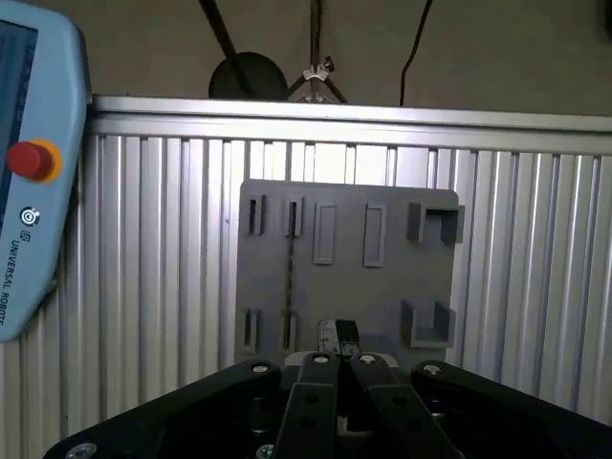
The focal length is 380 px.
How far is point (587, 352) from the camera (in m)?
0.373
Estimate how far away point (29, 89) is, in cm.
31.5
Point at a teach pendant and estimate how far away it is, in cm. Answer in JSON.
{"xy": [29, 163], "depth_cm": 30.3}
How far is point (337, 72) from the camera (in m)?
1.124
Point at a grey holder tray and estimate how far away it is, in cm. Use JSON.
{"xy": [349, 288], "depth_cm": 36.1}
